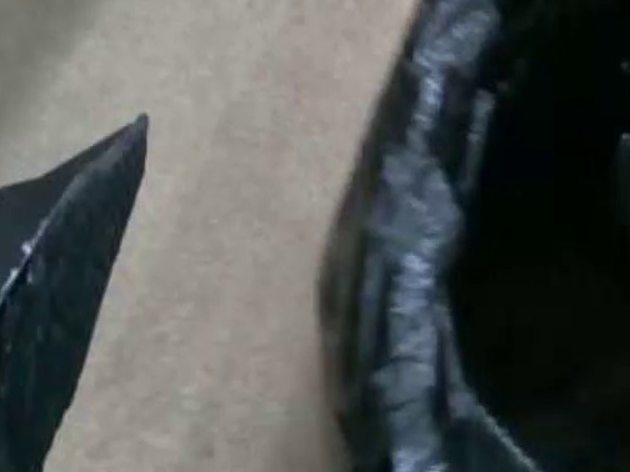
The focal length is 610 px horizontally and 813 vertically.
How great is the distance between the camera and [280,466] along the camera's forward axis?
0.378m

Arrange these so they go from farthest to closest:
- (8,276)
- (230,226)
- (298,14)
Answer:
(298,14)
(230,226)
(8,276)

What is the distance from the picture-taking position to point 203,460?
374 millimetres

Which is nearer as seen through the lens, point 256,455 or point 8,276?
point 8,276

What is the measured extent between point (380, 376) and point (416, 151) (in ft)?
0.132

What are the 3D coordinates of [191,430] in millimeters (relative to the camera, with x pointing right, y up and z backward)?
(-73, -87, -379)

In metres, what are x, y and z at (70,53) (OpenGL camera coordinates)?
(-0.185, 0.105, -0.459)

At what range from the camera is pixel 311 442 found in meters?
0.385

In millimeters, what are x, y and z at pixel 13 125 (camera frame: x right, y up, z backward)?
(-214, 60, -433)

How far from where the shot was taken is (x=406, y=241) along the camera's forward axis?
0.424 feet

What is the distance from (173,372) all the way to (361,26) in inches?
10.27

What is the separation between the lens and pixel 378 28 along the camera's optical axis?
50.7cm

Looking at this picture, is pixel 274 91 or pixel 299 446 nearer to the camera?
pixel 299 446

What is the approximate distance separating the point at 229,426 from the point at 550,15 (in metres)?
0.268

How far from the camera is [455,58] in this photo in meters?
0.149

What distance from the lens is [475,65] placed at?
0.502 ft

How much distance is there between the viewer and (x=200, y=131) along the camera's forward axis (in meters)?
0.449

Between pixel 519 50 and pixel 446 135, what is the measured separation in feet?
0.210

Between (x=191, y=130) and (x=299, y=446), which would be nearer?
(x=299, y=446)

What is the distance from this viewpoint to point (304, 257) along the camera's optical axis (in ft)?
1.396

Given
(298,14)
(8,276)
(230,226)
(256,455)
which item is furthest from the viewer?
(298,14)

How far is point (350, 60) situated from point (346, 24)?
0.029m
